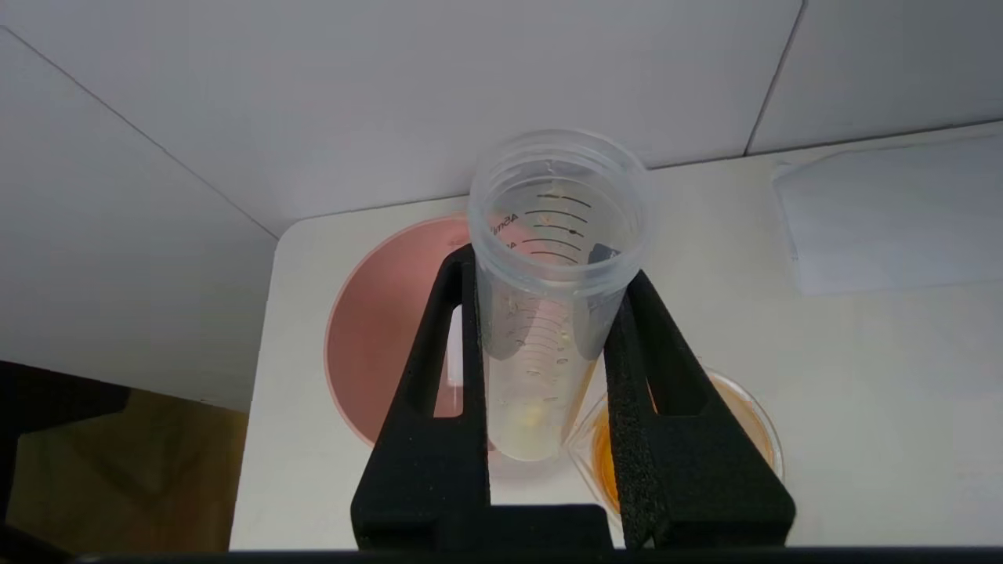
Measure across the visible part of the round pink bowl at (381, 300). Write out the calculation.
Actual size ~ 12.4 cm
Edge pixels: (337, 408), (425, 222)
Size in the image = sqrt((425 - 337)**2 + (408 - 222)**2) = 206 px
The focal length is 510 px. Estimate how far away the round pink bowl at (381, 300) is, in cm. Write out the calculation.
Depth = focal length * actual size / size in the image = 510 * 12.4 / 206 = 30.7 cm
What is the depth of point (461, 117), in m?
0.33
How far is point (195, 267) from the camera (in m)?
0.48
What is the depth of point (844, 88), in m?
0.32
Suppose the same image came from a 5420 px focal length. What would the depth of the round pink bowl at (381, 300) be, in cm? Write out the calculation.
Depth = focal length * actual size / size in the image = 5420 * 12.4 / 206 = 326.3 cm
